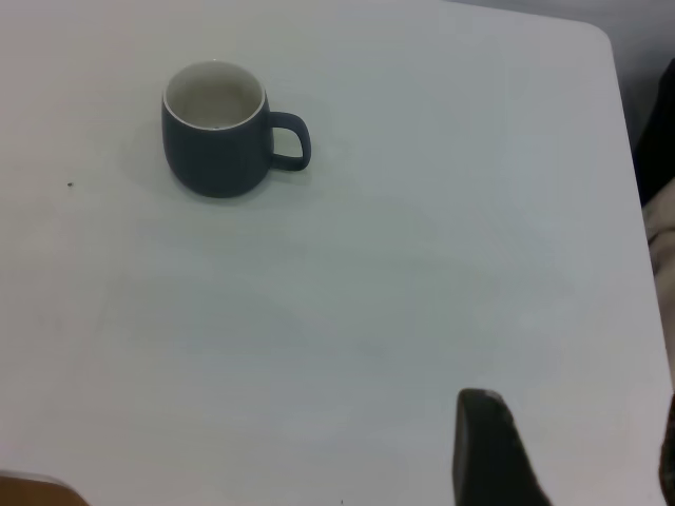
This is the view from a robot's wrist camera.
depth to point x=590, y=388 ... 50.8 cm.
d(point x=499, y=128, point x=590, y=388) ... 26.7 cm.
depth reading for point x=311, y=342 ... 50.6 cm.
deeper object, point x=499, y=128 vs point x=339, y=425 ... Point x=499, y=128.
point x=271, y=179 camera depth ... 58.2 cm.
